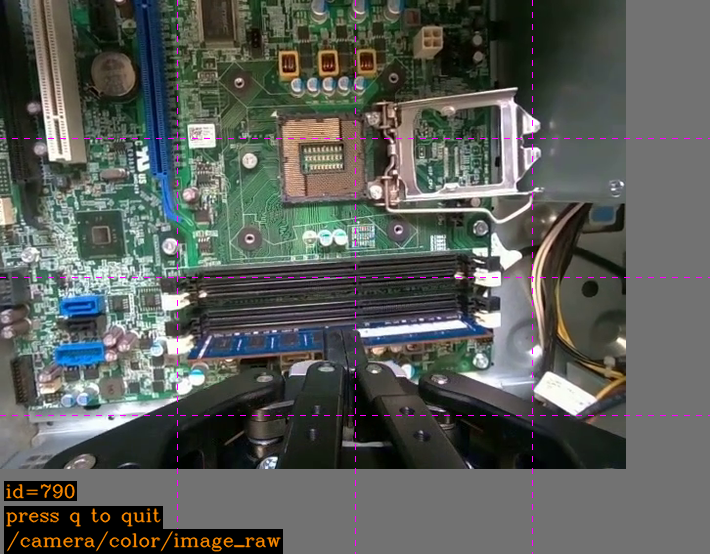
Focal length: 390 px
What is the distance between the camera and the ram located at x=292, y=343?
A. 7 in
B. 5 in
A
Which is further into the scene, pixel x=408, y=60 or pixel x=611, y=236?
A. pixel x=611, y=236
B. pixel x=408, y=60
A
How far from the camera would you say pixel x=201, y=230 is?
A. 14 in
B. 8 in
B
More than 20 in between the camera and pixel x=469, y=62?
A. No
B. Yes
A
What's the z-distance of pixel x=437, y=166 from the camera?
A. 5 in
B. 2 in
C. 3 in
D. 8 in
D
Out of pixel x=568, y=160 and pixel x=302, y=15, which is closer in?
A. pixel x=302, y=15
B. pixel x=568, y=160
B
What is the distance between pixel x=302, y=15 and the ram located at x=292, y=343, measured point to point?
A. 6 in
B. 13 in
A
